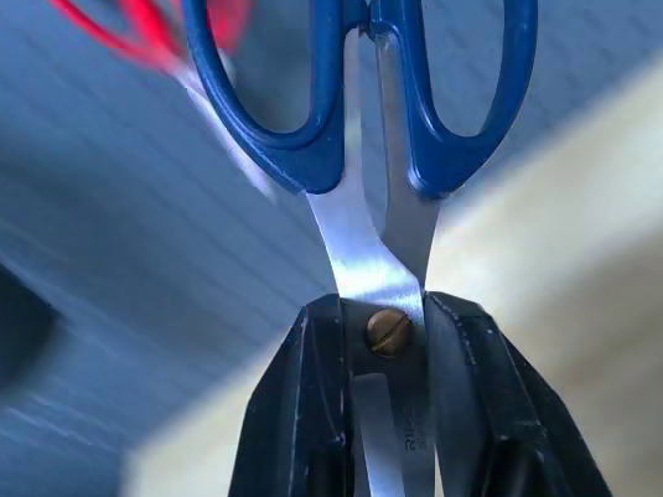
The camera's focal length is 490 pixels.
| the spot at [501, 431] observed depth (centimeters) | 6.3 |
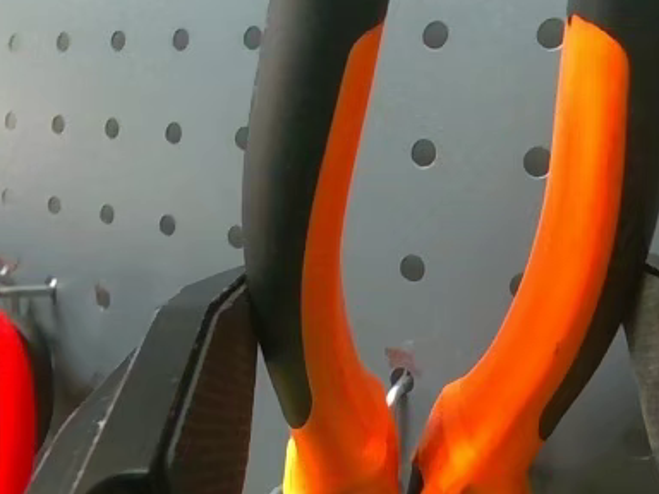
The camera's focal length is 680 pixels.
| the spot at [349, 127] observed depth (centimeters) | 7.3 |
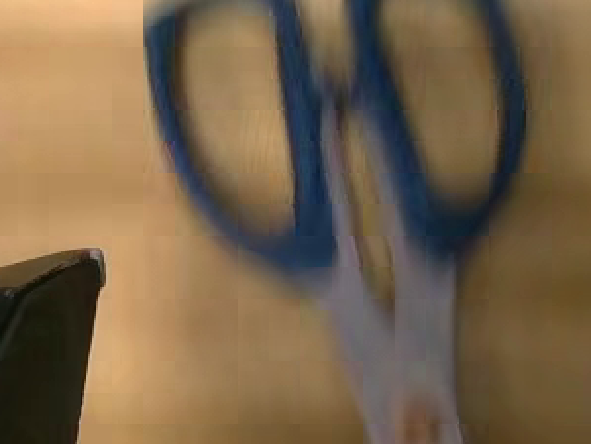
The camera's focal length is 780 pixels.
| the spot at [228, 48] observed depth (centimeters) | 17.7 |
